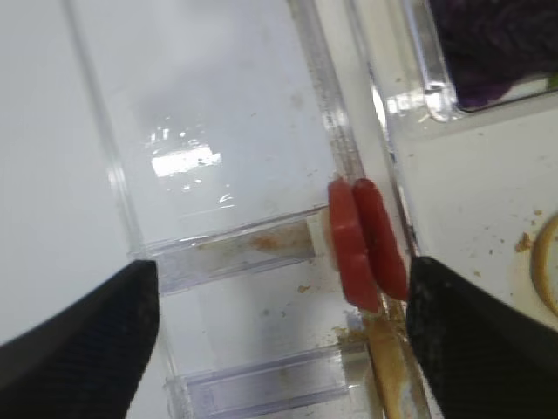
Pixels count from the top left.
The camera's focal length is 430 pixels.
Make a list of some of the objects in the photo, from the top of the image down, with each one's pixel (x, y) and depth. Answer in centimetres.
purple leafy vegetable: [488, 46], 27.1 cm
clear plastic container: [443, 101], 29.7 cm
clear plastic container: [226, 127], 31.5 cm
red pepper piece: [386, 264], 24.9 cm
red pepper piece: [359, 287], 24.6 cm

